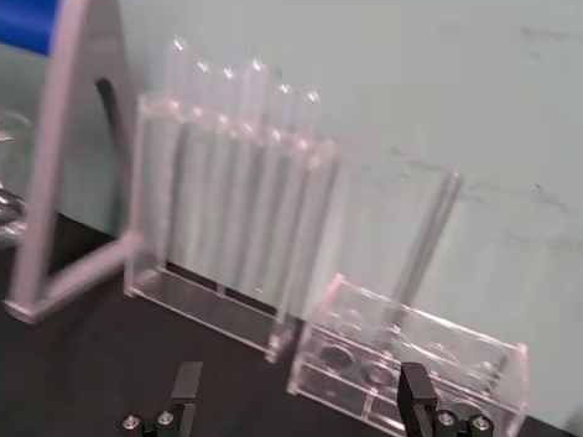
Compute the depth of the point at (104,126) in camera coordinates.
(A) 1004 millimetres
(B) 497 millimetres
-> B
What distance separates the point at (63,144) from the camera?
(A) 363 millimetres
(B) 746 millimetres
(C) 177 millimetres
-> A
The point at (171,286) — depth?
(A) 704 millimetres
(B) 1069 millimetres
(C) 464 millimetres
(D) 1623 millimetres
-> C
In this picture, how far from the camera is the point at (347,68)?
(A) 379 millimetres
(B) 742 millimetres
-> A
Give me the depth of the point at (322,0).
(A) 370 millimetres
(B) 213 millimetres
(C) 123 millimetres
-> A
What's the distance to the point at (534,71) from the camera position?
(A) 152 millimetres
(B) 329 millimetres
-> B
